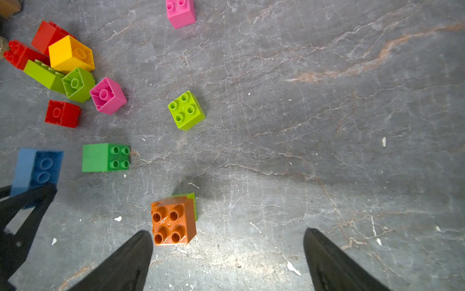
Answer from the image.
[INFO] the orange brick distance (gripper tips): 67 millimeters
